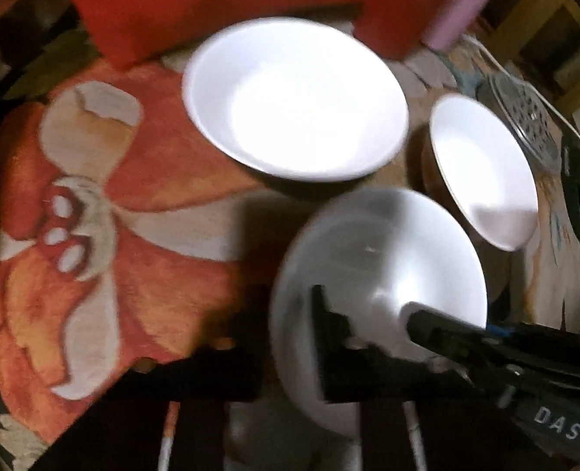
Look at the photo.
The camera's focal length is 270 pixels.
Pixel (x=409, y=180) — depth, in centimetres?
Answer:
17.2 cm
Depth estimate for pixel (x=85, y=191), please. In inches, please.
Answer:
5.2 in
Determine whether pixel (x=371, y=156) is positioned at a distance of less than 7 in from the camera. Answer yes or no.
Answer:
yes
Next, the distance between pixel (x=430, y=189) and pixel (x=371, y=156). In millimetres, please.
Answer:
48 mm
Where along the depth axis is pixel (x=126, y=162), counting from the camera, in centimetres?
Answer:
14.2 cm
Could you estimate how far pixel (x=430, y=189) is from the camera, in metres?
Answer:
0.141 m
